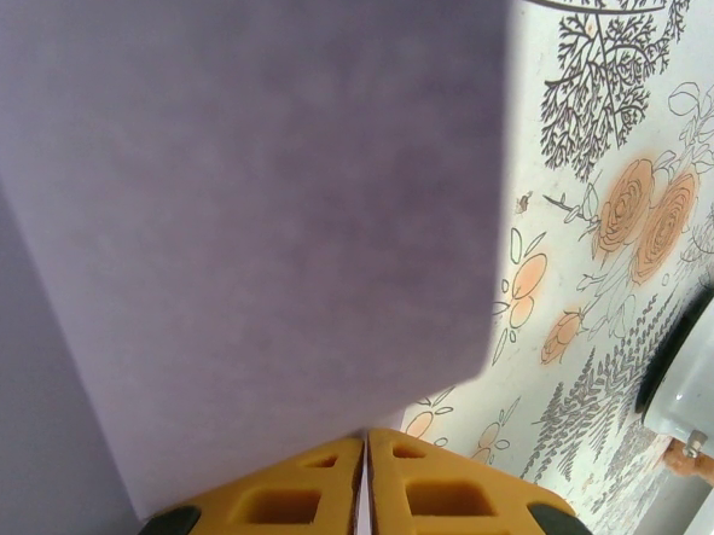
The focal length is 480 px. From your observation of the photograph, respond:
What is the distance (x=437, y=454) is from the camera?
0.078 metres

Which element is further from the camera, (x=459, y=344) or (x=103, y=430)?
(x=459, y=344)

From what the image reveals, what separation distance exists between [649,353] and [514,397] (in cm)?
12.2

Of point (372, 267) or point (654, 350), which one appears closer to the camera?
point (372, 267)

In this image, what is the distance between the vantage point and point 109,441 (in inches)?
2.38

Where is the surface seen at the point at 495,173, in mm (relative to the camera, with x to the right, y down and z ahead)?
(25, -17, 85)

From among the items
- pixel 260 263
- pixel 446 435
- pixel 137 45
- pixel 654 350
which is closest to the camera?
pixel 137 45

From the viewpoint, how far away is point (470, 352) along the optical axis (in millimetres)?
107

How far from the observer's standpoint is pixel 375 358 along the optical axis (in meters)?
0.088

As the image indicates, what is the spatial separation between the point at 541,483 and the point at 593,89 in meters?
0.160

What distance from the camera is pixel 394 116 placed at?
0.069 metres

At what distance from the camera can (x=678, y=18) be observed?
0.105 metres

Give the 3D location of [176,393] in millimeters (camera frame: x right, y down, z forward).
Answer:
(-25, 17, 65)

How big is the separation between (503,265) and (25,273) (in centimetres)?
8.3

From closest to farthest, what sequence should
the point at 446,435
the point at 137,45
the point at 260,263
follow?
1. the point at 137,45
2. the point at 260,263
3. the point at 446,435

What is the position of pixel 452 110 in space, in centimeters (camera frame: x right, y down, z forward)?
(1.5, -2.4, 7.3)

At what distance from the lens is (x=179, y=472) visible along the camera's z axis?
2.73 inches

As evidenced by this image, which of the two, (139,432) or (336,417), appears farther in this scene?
(336,417)

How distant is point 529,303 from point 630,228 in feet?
0.155

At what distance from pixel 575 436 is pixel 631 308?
0.199 feet

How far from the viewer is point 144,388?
61 mm

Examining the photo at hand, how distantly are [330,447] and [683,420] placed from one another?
215 millimetres

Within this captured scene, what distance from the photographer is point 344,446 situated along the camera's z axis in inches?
3.22
